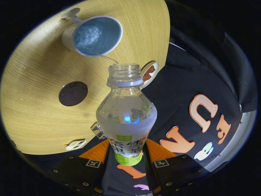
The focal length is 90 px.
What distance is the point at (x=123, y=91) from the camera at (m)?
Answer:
0.08
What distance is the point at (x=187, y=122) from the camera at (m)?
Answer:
0.52
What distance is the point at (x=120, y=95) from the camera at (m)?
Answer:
0.08
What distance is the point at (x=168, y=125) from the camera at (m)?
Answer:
0.55
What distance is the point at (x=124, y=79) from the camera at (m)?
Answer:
0.07
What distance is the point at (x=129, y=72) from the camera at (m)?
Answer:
0.07
